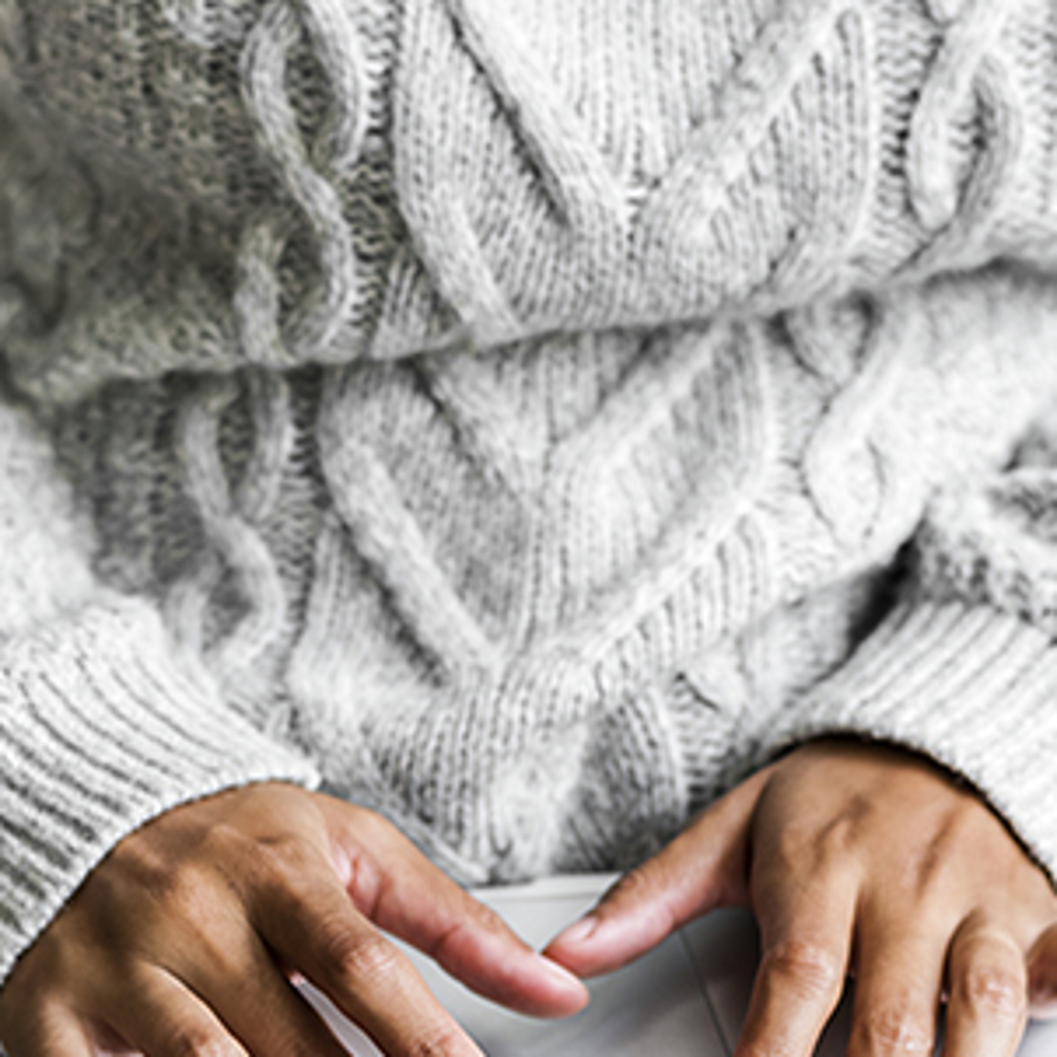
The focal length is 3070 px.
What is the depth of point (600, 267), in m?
0.679
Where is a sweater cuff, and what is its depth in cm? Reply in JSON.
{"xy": [54, 792], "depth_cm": 66.4}
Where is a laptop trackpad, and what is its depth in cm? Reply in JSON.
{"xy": [586, 1048], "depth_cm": 65.9}
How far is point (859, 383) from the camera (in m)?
0.727
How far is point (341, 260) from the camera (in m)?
0.676
